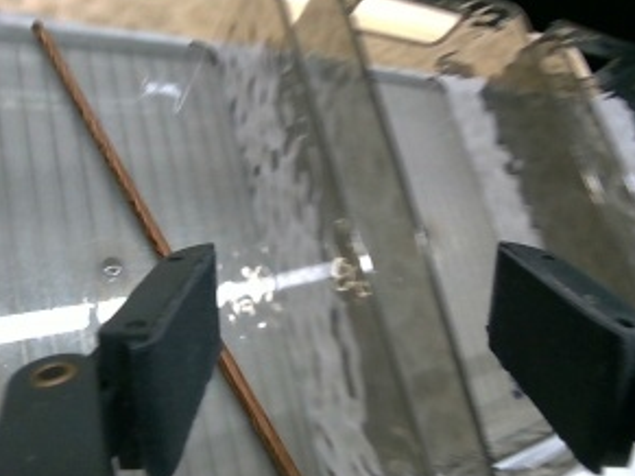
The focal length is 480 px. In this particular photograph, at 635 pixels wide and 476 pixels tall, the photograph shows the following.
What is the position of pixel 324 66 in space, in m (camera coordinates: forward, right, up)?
(0.247, 0.003, 0.089)

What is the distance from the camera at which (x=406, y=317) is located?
20.3 cm

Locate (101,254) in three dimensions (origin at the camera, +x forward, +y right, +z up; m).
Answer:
(0.205, -0.094, -0.007)

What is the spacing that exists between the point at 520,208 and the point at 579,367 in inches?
10.72

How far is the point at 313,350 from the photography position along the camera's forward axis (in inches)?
8.27

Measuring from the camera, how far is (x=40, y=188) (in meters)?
0.203

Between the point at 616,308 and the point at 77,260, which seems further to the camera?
the point at 77,260

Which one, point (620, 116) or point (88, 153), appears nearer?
point (88, 153)

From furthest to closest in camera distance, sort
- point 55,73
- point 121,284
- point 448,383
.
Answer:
point 55,73 → point 121,284 → point 448,383

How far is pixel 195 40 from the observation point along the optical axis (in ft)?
0.876

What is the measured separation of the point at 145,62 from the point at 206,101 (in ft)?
0.120

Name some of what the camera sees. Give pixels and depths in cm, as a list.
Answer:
- thin brown chopstick [134, 201]: 21.7 cm

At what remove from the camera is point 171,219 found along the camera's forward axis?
226mm

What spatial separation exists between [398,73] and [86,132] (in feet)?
0.737

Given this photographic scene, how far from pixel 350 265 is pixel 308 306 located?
38mm

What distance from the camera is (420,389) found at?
199mm

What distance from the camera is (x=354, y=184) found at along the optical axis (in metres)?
0.231

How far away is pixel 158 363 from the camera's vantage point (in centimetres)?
6.7
